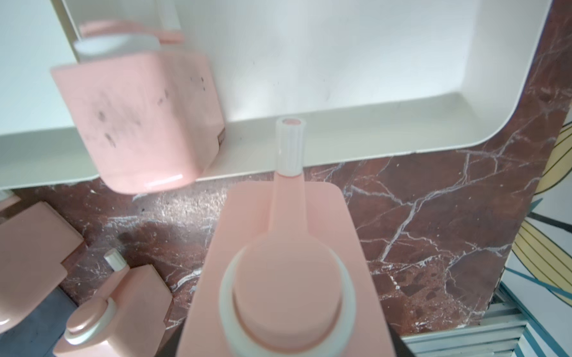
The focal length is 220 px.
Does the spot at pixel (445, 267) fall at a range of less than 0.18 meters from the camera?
No
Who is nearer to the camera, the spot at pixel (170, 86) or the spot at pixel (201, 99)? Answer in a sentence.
The spot at pixel (170, 86) and the spot at pixel (201, 99) differ in depth, and the closer of them is the spot at pixel (170, 86).
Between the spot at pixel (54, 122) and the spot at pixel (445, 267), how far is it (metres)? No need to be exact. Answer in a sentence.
In the real scene, the spot at pixel (445, 267) and the spot at pixel (54, 122) are separated by 0.43 meters, point to point.
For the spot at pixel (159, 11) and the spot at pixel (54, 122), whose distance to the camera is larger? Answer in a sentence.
Between the spot at pixel (54, 122) and the spot at pixel (159, 11), the one that lies farther from the camera is the spot at pixel (54, 122).
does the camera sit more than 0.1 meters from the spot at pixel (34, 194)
Yes
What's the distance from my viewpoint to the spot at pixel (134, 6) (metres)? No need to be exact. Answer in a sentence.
Relative to the camera, the spot at pixel (134, 6) sits at a depth of 0.14 meters.
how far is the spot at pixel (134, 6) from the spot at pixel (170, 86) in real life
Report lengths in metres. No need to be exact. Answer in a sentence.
Measured point to point, the spot at pixel (170, 86) and the spot at pixel (134, 6) are 0.10 meters apart.
